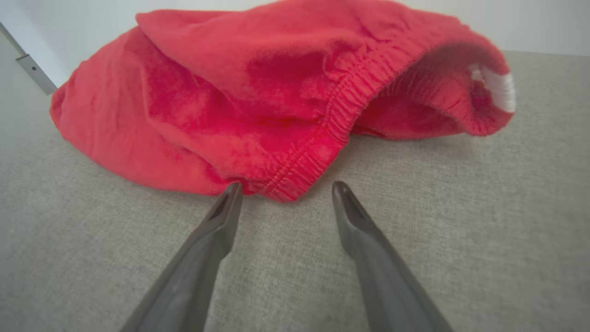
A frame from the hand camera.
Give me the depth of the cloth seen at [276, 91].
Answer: 10.1 cm
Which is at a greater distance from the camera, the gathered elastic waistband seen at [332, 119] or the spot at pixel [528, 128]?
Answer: the spot at pixel [528, 128]
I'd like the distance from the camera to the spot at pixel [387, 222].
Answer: 10.4 cm
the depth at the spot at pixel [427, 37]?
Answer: 8.0 cm
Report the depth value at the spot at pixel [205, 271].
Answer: 7.0 cm
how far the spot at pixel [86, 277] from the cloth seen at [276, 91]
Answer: 14.1 cm
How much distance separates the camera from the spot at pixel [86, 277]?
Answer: 11.6 cm
